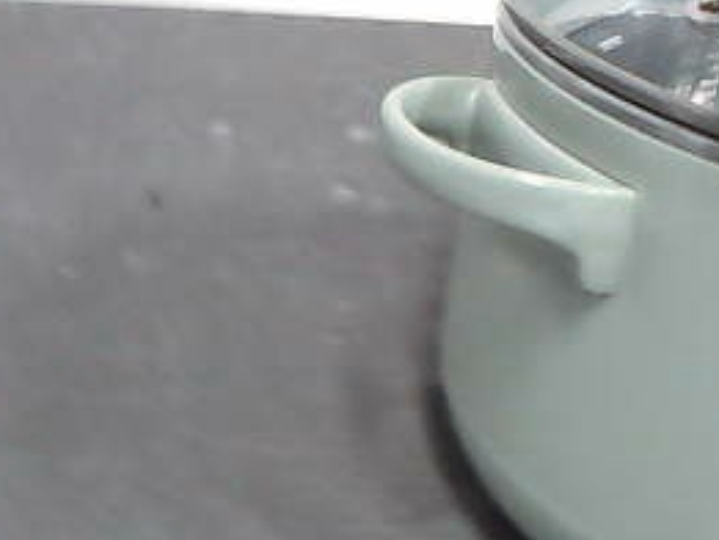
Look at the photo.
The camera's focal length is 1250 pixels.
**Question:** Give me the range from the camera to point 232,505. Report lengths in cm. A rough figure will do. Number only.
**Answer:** 35

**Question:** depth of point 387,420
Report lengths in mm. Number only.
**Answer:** 392

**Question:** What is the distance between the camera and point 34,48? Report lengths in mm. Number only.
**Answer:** 684

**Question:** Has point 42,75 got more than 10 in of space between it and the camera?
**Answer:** Yes

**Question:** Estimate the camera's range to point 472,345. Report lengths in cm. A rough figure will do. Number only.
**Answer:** 32

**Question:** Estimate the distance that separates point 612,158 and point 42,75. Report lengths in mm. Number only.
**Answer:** 445

